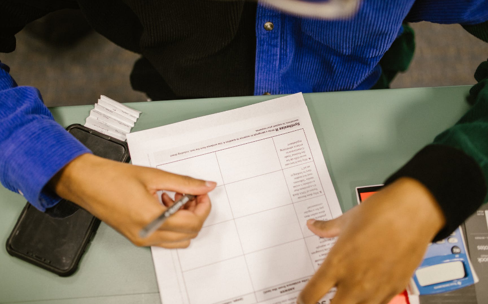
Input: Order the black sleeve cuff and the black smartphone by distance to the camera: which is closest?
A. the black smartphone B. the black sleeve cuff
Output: B
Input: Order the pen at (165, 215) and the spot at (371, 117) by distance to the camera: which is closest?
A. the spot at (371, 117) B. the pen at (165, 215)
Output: B
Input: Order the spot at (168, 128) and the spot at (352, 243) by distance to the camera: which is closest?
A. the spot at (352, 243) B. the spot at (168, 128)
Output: A
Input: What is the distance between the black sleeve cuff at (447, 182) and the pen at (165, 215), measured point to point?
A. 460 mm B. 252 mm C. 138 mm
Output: B
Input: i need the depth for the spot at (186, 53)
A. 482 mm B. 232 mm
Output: A
